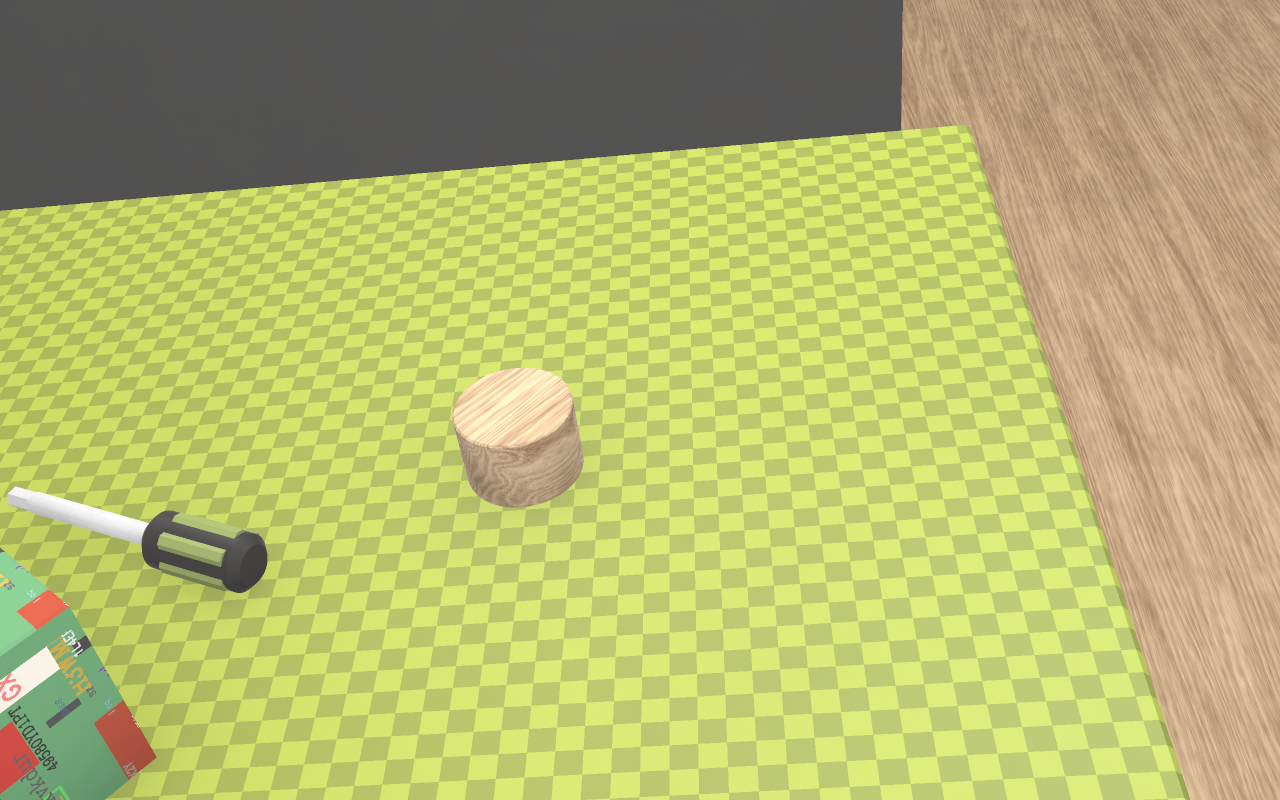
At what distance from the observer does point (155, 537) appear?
1.473ft

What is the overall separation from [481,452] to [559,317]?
108 millimetres

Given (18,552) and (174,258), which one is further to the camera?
(174,258)

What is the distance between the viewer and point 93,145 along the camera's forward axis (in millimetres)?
993

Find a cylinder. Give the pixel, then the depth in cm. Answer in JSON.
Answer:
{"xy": [518, 437], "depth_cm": 45.1}

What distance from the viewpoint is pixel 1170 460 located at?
1.600m

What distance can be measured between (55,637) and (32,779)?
4.3cm

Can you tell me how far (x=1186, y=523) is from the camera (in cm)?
152.4

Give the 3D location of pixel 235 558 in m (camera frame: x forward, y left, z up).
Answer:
(0.439, 0.129, -0.051)

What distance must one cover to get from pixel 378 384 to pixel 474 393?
0.234 ft

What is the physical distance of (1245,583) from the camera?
1.452 metres

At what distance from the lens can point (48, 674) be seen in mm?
363

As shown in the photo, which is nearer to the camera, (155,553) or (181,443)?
(155,553)

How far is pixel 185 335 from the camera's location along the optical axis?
566 millimetres

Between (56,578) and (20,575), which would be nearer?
(20,575)

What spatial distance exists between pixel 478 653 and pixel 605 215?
0.241 metres

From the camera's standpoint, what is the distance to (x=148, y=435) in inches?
20.45

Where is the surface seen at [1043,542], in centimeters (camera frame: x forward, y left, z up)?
(43.0, -12.6, -4.5)
